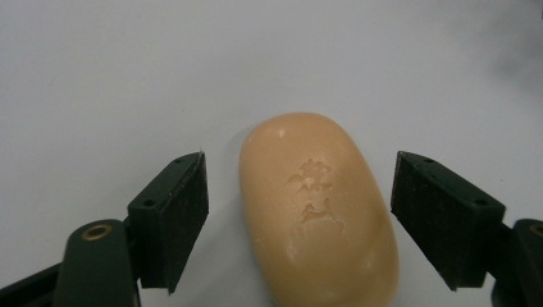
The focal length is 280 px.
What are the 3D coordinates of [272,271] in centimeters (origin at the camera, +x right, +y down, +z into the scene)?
(0.0, 4.4, 10.4)

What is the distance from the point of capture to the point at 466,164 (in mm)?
146

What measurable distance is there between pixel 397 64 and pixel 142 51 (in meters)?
0.161

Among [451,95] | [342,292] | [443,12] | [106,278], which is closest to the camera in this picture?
[106,278]

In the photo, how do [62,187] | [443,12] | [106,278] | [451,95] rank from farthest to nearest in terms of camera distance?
[443,12] > [451,95] > [62,187] > [106,278]

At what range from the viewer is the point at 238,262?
12.2cm

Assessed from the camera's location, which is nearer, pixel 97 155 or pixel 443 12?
pixel 97 155

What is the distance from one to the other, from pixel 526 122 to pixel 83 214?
241 millimetres

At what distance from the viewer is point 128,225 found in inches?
2.67

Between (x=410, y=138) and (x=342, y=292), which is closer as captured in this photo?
(x=342, y=292)

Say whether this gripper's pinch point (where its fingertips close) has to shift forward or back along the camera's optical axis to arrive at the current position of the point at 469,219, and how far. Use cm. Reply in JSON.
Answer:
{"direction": "back", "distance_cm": 4.8}

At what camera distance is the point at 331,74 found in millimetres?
169

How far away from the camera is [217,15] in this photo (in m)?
0.189

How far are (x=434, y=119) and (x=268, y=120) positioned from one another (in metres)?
0.097

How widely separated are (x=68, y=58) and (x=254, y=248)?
0.539 ft

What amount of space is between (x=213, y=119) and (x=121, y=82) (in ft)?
0.203

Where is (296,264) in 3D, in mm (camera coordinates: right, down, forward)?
(9, 40, 101)

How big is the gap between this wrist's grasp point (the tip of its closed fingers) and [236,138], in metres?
0.048

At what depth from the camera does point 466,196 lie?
0.227 feet

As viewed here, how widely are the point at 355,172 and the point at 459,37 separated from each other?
14.4 cm

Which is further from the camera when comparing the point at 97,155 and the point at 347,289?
the point at 97,155

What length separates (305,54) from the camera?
6.93 inches

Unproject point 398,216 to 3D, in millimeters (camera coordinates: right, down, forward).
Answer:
(45, 22, 98)

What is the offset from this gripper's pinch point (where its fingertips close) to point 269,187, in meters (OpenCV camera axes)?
(-0.010, 0.006, 0.000)

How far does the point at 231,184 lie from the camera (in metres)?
0.138

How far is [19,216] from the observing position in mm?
128

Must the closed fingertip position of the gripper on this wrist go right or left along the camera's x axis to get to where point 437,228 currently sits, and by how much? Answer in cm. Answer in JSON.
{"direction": "right", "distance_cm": 3.7}
